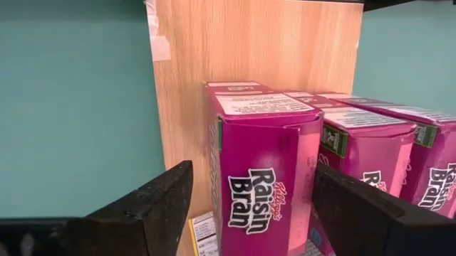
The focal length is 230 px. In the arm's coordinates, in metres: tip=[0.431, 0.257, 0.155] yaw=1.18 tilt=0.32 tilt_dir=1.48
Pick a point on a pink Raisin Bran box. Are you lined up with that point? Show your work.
Pink Raisin Bran box: at (265, 126)
Spot straight below the gripper: (251, 170)
Offset right in the image ~ -0.003 m
Offset up in the image ~ 0.026 m
Image right, in the arm's axes = (cos(yaw), sin(yaw)) = (cos(1.18), sin(1.18)) = (0.381, 0.925)
Image up, in the arm's axes = (-sin(yaw), cos(yaw)) = (-0.925, 0.381)
Move = offset right * image right + offset up * image up = -0.003 * (0.381, 0.925) + 0.026 * (-0.925, 0.381) = (-0.025, 0.007) m
Goal = tip + move = (0.431, 0.257) + (-0.025, 0.007) = (0.406, 0.264) m
Distance to move = sqrt((-0.025)**2 + 0.007**2) = 0.026 m
Lined up (within 0.02 m)? 0.026 >= 0.02, so no
